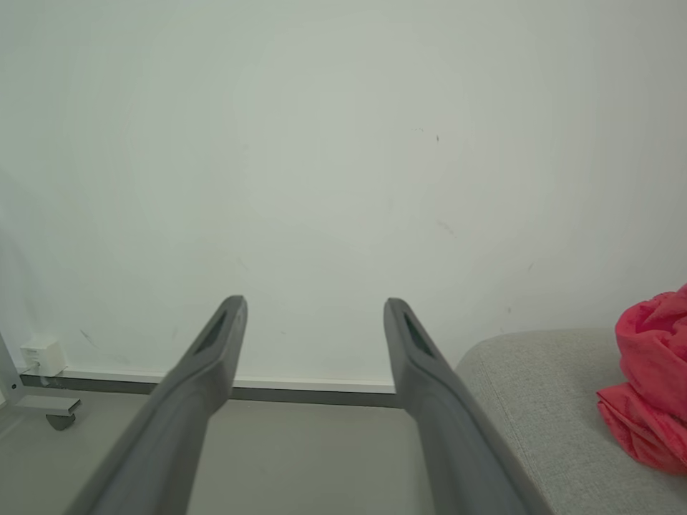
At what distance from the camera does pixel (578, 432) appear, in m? 0.304 m
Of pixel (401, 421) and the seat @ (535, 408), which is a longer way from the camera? pixel (401, 421)
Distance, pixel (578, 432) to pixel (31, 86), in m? 1.050 m
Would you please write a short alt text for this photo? Gripper facing a plain white wall
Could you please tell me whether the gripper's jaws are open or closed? The gripper's jaws are open.
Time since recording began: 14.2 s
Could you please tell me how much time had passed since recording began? 14.2 s
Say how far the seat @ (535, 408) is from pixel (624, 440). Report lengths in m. 0.080 m
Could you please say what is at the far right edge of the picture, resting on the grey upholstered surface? A crumpled red cloth
